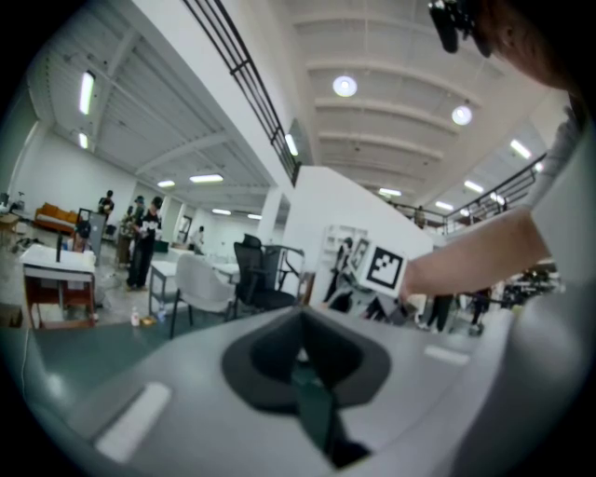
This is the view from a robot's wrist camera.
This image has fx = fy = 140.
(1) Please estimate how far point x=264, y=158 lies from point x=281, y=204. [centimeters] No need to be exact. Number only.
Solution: 193
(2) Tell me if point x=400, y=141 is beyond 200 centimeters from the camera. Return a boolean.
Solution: true
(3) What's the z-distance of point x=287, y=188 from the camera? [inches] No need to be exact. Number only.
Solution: 132
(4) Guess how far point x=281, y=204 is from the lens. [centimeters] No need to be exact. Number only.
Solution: 410
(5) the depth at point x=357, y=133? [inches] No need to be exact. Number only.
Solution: 187
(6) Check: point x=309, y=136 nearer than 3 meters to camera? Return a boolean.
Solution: false
